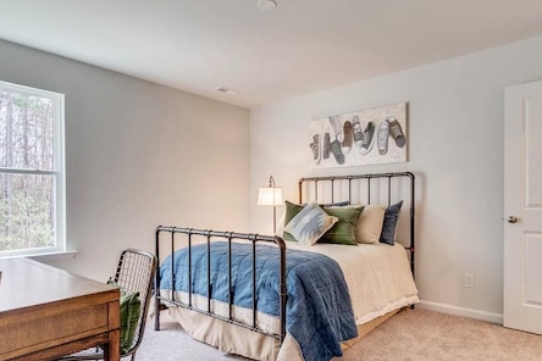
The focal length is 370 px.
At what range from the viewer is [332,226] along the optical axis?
3361 mm

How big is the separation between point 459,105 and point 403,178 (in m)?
0.83

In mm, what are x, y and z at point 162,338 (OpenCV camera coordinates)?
(-854, 1256, 2840)

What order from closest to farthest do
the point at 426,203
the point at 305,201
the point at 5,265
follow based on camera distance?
the point at 5,265 < the point at 426,203 < the point at 305,201

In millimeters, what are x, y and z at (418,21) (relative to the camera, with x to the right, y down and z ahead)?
(1057, -1134, 2712)

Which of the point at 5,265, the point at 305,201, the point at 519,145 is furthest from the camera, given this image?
the point at 305,201

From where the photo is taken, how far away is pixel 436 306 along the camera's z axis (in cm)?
341

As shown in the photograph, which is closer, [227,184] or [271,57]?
[271,57]

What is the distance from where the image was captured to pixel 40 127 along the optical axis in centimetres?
323

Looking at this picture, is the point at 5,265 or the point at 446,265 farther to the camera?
the point at 446,265

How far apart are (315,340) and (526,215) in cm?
203

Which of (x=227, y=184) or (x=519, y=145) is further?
(x=227, y=184)

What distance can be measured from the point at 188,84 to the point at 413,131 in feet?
7.87

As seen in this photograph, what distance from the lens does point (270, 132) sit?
487cm

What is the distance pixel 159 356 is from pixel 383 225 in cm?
225

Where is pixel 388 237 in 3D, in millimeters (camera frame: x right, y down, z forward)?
(1112, 541, 3424)

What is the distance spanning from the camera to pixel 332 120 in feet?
13.9

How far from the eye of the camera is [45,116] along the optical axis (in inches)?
129

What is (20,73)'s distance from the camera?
10.0ft

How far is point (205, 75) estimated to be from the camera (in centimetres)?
377

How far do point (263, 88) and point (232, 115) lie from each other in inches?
30.3

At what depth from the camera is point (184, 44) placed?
3.06 m

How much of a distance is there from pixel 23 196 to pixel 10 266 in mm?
1682
